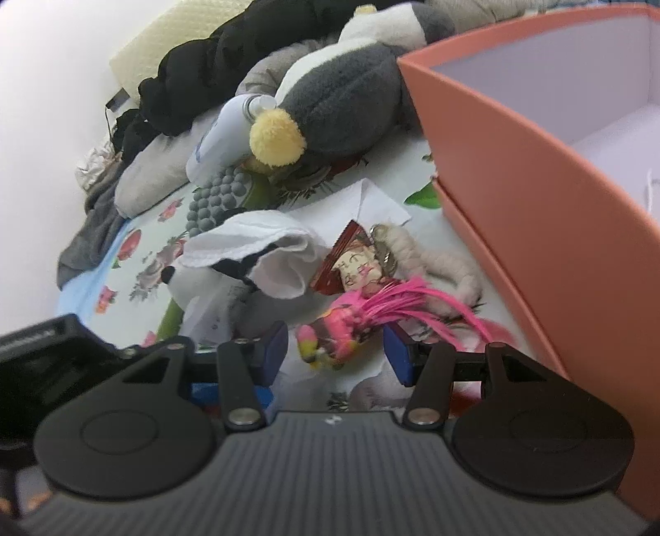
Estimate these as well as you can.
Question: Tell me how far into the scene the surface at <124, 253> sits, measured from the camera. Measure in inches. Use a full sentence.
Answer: The z-distance from the camera to the surface at <124, 253> is 17.3 inches.

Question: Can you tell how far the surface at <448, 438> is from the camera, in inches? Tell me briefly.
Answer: The depth of the surface at <448, 438> is 2.0 inches.

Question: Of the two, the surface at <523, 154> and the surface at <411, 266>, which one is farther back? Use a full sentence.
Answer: Of the surface at <523, 154> and the surface at <411, 266>, the one with the larger depth is the surface at <411, 266>.

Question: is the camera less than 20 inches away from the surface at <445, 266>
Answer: Yes

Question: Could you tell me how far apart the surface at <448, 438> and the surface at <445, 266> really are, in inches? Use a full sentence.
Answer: A string stretched from the surface at <448, 438> to the surface at <445, 266> would measure 5.7 inches.

